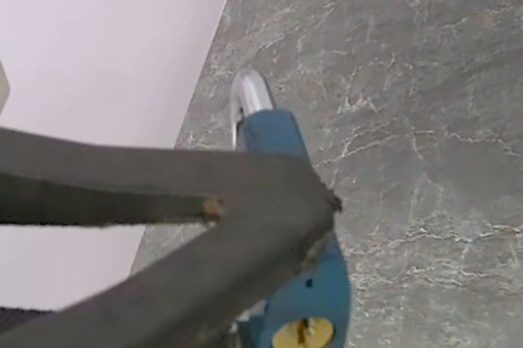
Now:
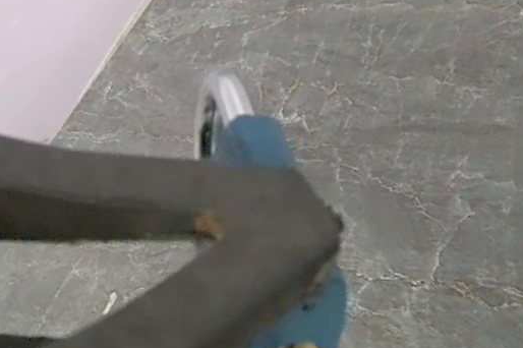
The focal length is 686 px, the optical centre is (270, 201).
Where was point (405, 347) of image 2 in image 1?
[522, 302]
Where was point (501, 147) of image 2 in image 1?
out of view
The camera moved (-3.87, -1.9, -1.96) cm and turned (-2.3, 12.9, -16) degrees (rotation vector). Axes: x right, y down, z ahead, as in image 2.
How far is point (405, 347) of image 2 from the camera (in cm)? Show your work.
In image 1: (522, 302)
Lens distortion: small, but non-square pixels can throw off triangulation
Depth by eye ≈ 33.5 cm
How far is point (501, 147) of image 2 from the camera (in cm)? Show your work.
In image 1: out of view, so can't triangulate
Depth by eye ≈ 36.4 cm
